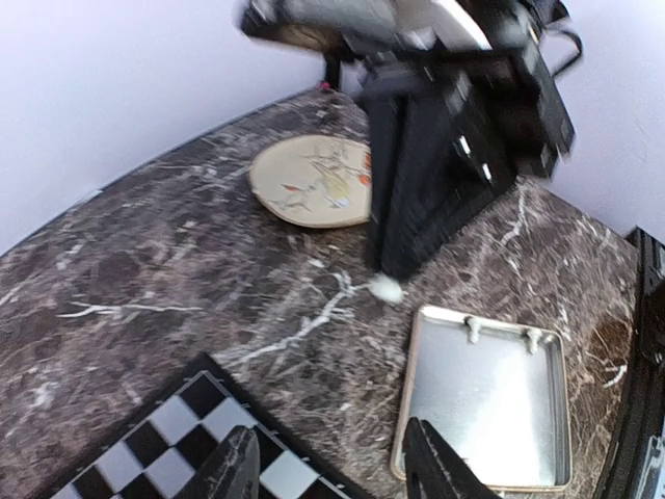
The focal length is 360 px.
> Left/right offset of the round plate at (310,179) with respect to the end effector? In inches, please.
0.9 to the left
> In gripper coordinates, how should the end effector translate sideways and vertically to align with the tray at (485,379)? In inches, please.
5.9 to the right and 5.7 down
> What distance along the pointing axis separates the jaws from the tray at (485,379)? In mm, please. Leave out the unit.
162
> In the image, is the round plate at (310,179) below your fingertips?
no
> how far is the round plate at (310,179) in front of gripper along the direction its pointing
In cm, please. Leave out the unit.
40.5
